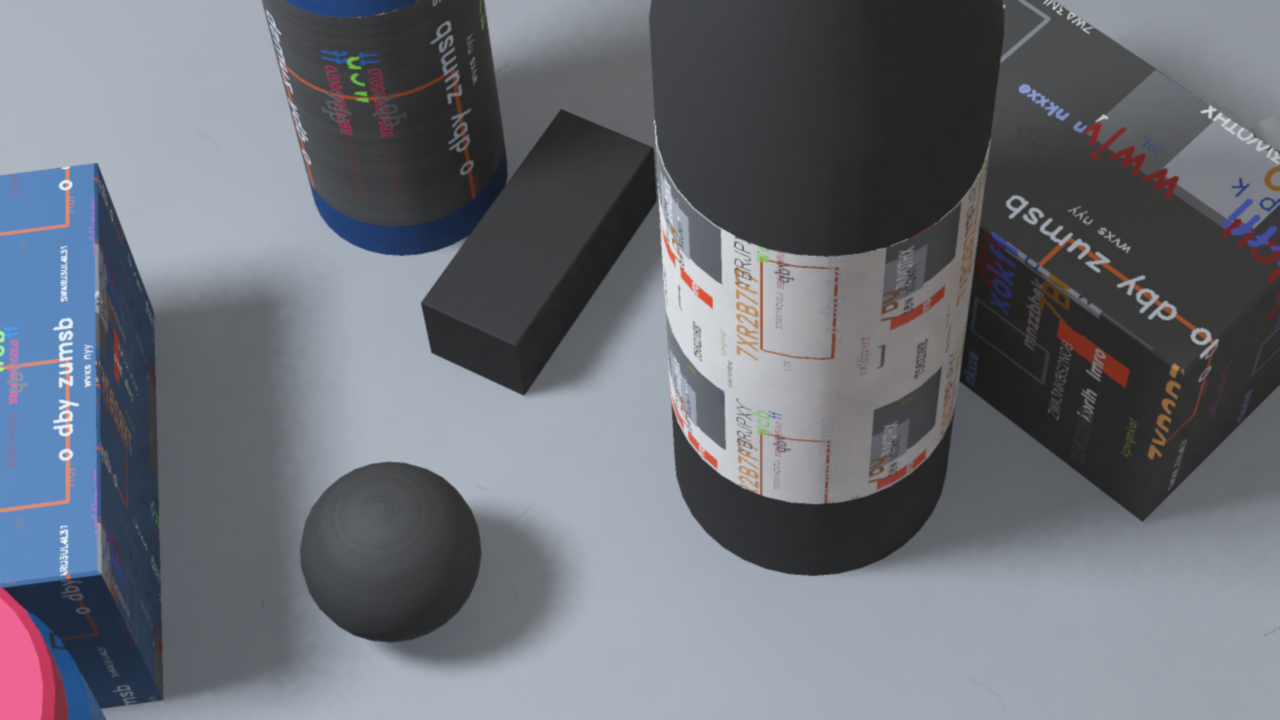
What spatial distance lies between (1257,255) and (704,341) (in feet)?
0.48

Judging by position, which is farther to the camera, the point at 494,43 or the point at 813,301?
the point at 494,43

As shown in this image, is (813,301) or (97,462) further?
(97,462)

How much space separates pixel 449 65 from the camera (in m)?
0.66

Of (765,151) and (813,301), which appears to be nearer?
(765,151)

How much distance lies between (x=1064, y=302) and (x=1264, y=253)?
2.04 inches

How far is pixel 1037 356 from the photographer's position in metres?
0.64

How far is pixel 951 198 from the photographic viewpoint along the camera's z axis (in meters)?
0.53

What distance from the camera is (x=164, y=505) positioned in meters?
0.67

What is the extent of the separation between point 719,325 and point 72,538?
0.17 metres

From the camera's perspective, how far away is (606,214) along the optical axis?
0.69 meters

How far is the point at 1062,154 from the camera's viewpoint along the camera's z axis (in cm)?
63.0

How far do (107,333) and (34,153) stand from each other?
0.446 ft

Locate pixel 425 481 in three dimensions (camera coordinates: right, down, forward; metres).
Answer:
(-0.056, 0.031, 0.624)

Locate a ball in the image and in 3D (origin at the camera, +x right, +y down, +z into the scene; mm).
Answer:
[390, 552], at (-63, 49, 610)

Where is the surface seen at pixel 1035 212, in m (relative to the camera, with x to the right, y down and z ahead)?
(0.102, -0.038, 0.620)

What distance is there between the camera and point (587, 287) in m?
0.70

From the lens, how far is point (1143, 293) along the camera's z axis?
60.5cm
